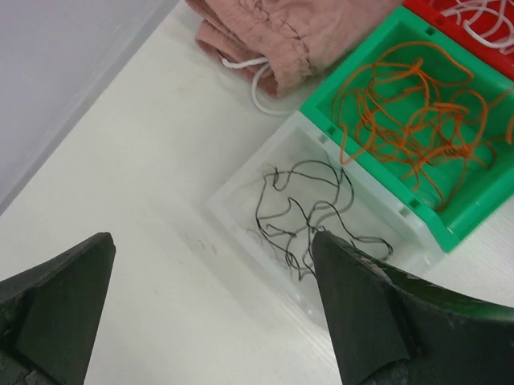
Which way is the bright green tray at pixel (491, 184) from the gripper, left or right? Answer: The side of the gripper that the bright green tray at pixel (491, 184) is on is the right.
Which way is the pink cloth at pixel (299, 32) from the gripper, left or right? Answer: The side of the gripper that the pink cloth at pixel (299, 32) is on is the right.
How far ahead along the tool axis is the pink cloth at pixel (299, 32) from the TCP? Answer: For the fingertips to be even with the pink cloth at pixel (299, 32), the arm must advance 25 cm.
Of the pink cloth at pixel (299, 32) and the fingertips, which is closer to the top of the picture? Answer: The pink cloth at pixel (299, 32) is nearer the top of the picture than the fingertips.
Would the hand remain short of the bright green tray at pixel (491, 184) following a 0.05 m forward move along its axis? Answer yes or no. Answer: Yes.
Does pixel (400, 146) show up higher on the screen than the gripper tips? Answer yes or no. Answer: Yes.
